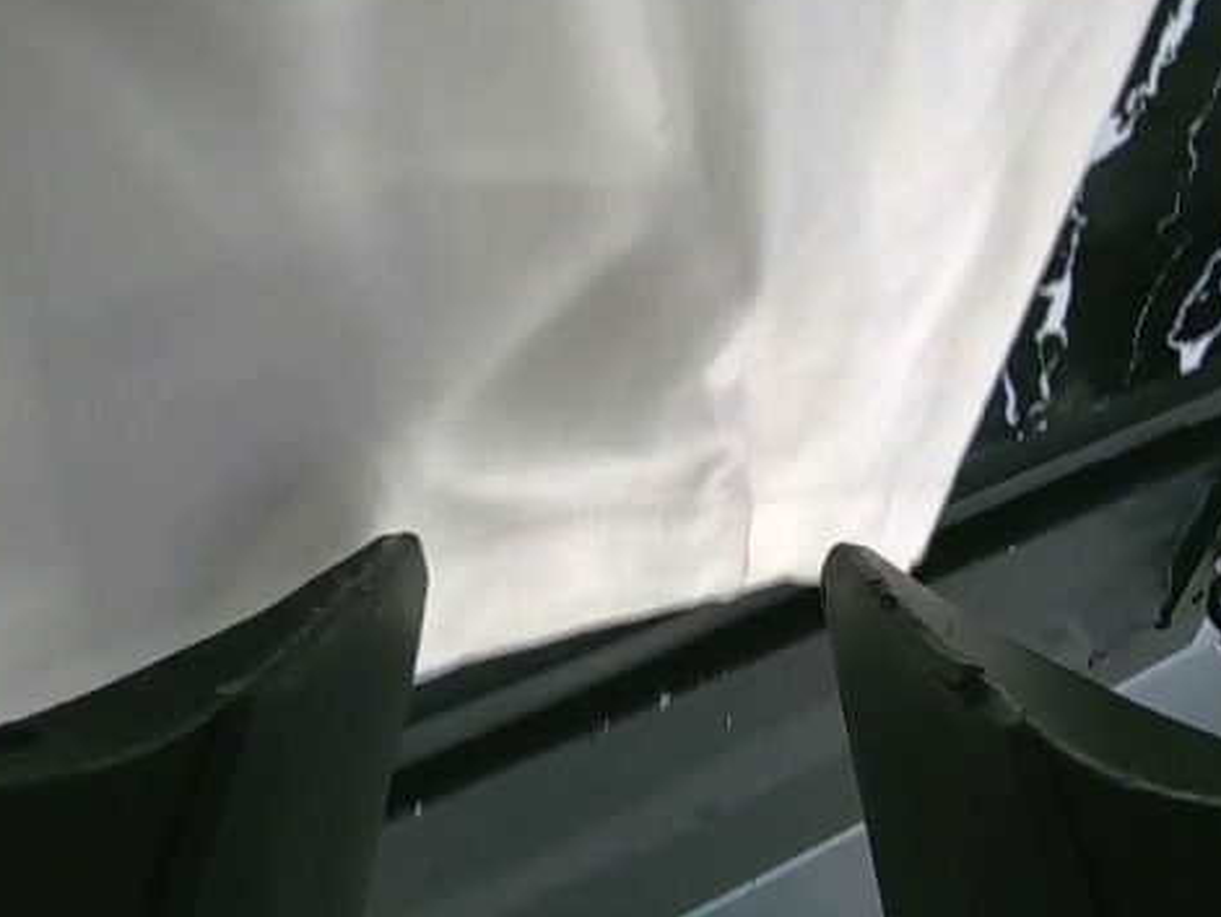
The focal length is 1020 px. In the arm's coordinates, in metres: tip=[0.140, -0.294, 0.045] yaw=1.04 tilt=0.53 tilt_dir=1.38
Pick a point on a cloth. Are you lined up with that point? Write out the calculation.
Cloth: pixel (546, 185)
Spot straight below the gripper: (531, 434)
Offset right in the image ~ 0.005 m
Offset up in the image ~ 0.045 m
Image right, in the arm's axes = (cos(yaw), sin(yaw)) = (cos(1.04), sin(1.04)) = (0.506, 0.862)
Image up, in the arm's axes = (-sin(yaw), cos(yaw)) = (-0.862, 0.506)
Move = offset right * image right + offset up * image up = 0.005 * (0.506, 0.862) + 0.045 * (-0.862, 0.506) = (-0.036, 0.027) m
New position = tip + move = (0.140, -0.294) + (-0.036, 0.027) = (0.104, -0.267) m
Distance to move = sqrt((-0.036)**2 + 0.027**2) = 0.045 m
Lined up (within 0.02 m)? 0.045 >= 0.02, so no
